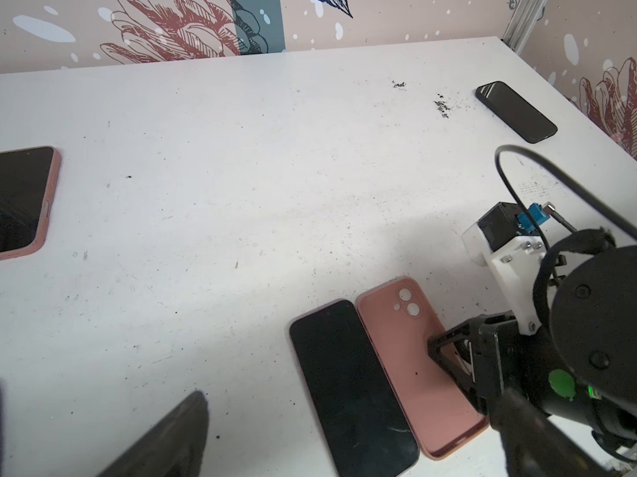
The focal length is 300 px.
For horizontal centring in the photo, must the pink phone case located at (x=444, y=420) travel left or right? left
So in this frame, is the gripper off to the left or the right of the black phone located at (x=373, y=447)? left
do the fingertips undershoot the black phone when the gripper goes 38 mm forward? yes
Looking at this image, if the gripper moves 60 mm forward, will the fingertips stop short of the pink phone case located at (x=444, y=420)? yes
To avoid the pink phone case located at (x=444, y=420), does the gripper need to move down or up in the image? up
